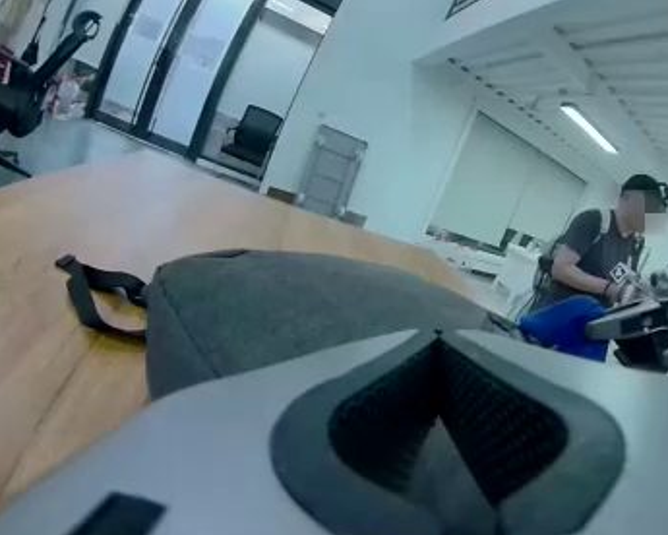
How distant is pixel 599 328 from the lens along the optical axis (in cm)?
27.3

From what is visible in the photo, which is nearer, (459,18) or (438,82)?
(459,18)

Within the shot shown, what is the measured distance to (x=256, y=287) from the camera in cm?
22.6

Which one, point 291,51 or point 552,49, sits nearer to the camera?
point 552,49

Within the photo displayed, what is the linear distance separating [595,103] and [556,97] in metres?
0.557

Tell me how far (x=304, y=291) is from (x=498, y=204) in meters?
4.996

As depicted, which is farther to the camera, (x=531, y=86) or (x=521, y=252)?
(x=521, y=252)

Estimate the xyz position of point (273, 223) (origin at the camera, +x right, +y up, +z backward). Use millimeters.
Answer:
(-151, 104, -753)

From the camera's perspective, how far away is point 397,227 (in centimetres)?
414.9

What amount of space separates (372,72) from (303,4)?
53.70 inches

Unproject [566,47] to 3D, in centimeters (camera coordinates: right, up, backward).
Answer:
(192.0, 184.8, -148.3)

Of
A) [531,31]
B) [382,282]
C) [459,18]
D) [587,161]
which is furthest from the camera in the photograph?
[587,161]

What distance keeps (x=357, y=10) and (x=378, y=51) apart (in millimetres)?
610

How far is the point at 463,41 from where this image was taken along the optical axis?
2081mm

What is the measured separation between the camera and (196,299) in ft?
0.699

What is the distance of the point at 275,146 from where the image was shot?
137.28 inches

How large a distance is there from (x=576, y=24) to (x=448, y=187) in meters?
2.898

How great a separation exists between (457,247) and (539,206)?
74.37 inches

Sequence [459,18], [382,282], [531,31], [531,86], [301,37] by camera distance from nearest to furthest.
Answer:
[382,282] → [531,31] → [459,18] → [531,86] → [301,37]

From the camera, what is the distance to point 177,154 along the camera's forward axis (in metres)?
3.688

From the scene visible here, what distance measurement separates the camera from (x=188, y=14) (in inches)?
114.49

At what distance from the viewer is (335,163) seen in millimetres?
3573

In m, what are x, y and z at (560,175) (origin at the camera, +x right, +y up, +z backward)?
(4.172, 1.552, -4.161)
